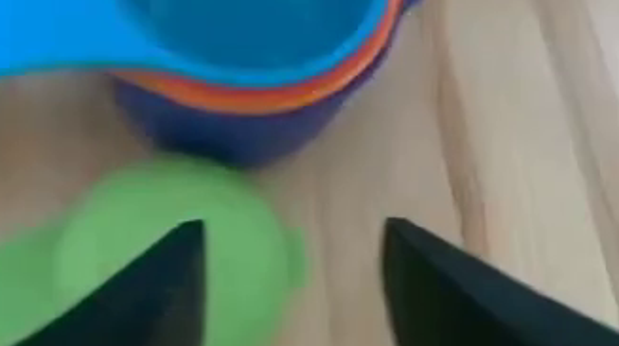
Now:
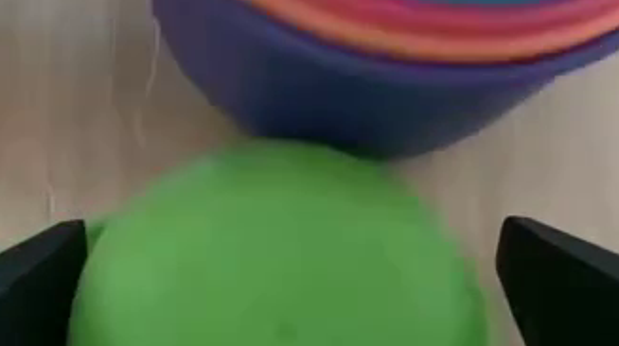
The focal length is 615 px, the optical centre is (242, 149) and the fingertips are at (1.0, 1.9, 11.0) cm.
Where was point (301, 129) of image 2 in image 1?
[194, 147]
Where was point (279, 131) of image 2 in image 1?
[180, 148]
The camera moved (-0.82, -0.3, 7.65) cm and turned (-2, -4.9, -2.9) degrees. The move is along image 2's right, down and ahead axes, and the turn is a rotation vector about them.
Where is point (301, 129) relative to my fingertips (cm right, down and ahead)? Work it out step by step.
In image 1: (194, 147)
Lens distortion: small
With the camera's turn undone = (194, 147) rotated by (2, 4.9, 2.9) degrees = (247, 124)
Disparity in x = 247 - 301 = -54 px
Pixels from centre = 247 - 242 = 5 px
Depth = (focal length * move right - pixels from centre * move ahead) / disparity = (615 * (-0.82) - 5 * 7.65) / (-54) = (-504.3 - 38.25) / (-54) = -542.55 / (-54) = 10.0 cm
Right of the camera = (x - centre x) * depth / focal length = (301 - 242) * 10.0 / 615 = 1.0 cm
Down from the camera = (y - centre y) * depth / focal length = (129 - 149) * 10.0 / 615 = -0.3 cm
From the fingertips = (right, down, depth) - fingertips = (1.0, -0.3, 10.0) - (1.0, 1.9, 11.0) = (0.0, -2.2, -1.0) cm
Is that point where the fingertips would close? no
